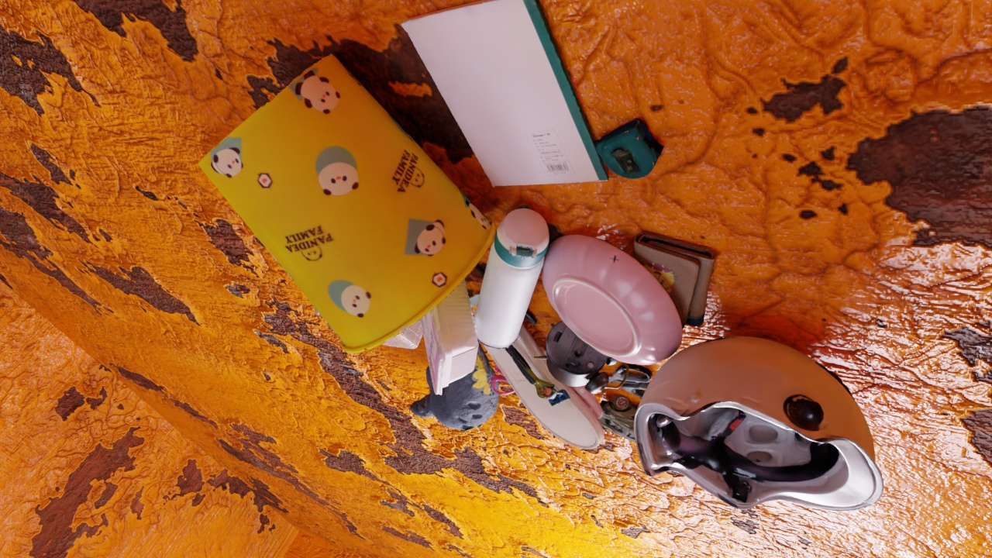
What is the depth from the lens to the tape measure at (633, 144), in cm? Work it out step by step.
Edges: (612, 130), (646, 175)
Physical size across the line of sight ≈ 5.3 cm
Size in the image = √((646 - 612)² + (175 - 130)²) = 56 px
Focal length ≈ 710 px
Depth = focal length × physical size / size in the image = 710 × 5.3 / 56 = 67.2 cm
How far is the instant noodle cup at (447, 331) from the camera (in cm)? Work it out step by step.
Edges: (463, 281), (436, 394)
Physical size across the line of sight ≈ 15.8 cm
Size in the image = √((463 - 436)² + (394 - 281)²) = 116 px
Depth = focal length × physical size / size in the image = 710 × 15.8 / 116 = 96.7 cm
